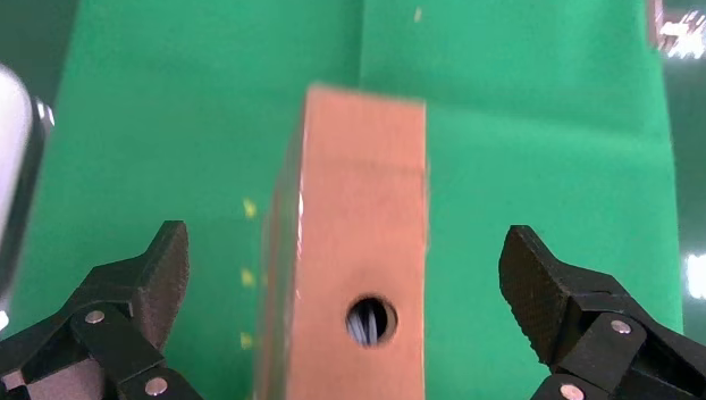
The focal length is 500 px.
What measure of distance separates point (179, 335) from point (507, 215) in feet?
0.993

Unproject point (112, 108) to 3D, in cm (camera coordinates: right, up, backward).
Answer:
(-21.2, 8.1, -42.2)

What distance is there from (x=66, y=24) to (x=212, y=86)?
179mm

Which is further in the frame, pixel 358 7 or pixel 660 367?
pixel 358 7

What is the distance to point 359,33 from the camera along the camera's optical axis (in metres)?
0.476

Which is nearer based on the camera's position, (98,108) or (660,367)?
(660,367)

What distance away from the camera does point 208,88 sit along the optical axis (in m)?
0.437

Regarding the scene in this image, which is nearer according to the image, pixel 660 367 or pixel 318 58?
pixel 660 367

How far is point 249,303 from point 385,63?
254mm

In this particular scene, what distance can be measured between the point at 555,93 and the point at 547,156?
0.066 metres

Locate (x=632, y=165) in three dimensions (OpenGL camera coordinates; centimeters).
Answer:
(26.6, 3.3, -49.1)

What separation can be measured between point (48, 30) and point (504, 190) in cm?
46.8

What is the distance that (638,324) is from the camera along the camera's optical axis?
0.345 feet

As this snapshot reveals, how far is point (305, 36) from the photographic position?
464 millimetres

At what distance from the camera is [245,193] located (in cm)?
41.9

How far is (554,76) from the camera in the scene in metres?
0.499

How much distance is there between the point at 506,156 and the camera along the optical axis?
1.541ft

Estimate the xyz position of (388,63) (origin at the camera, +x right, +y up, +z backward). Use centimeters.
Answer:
(3.3, 12.9, -47.3)

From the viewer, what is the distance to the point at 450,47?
48.6cm

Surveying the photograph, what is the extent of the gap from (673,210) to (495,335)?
219 millimetres

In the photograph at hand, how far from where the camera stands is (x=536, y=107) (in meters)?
0.487
